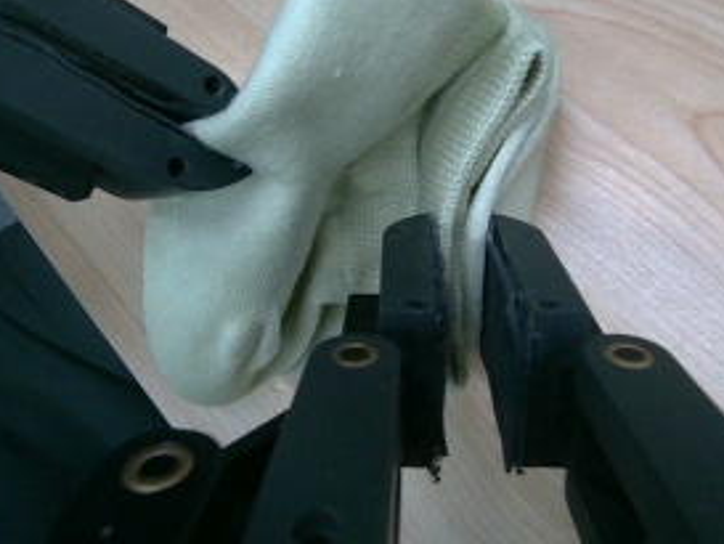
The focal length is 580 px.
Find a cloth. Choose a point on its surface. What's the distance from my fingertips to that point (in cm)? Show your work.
Where the fingertips would meet: pixel (455, 259), depth ≈ 11.2 cm
Cloth: pixel (385, 118), depth ≈ 8.6 cm
Ahead = object depth - fingertip depth = 8.6 - 11.2 = -2.6 cm
Right of the fingertips ≈ -1.2 cm
Down from the fingertips ≈ -2.3 cm
Straight-line distance = √(ahead² + right² + down²) = √((-2.6)² + (-1.2)² + (-2.3)²) = 3.7 cm
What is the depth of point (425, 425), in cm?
7.0
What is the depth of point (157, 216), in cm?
10.3
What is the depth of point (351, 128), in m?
0.084
